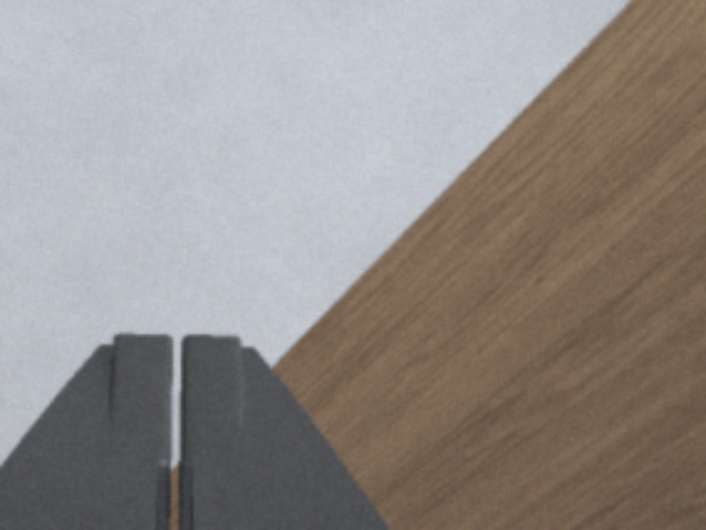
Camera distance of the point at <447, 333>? About 148.2 cm.
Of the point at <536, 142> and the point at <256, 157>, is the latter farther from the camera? nope
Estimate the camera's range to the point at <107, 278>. It's about 51.8 cm away.
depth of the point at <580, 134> About 128.8 cm.
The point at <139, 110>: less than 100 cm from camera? yep
